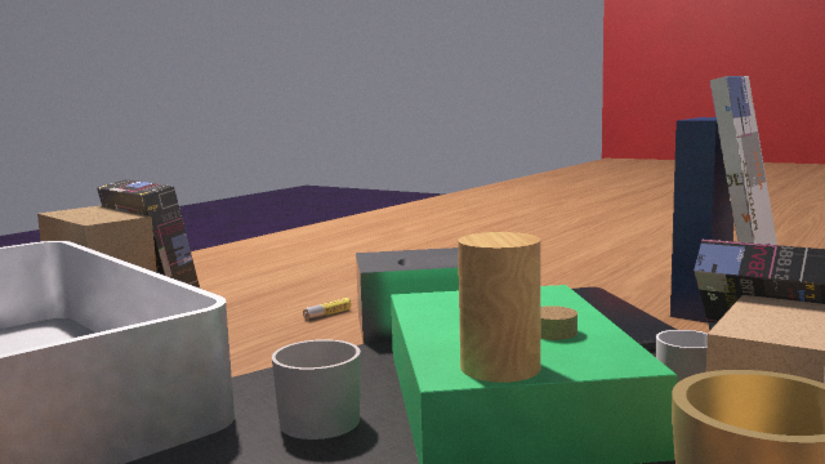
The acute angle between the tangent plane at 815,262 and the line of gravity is 47°.
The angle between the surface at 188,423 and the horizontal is 90°.
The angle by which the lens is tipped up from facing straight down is 80°.
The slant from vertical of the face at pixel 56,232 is 0°.
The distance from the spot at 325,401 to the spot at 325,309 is 234mm.
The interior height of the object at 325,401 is 32mm.
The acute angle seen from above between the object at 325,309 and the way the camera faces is 47°.
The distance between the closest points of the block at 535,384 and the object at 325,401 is 26mm.
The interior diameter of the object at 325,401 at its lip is 46mm.
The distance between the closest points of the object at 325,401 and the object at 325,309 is 177mm.
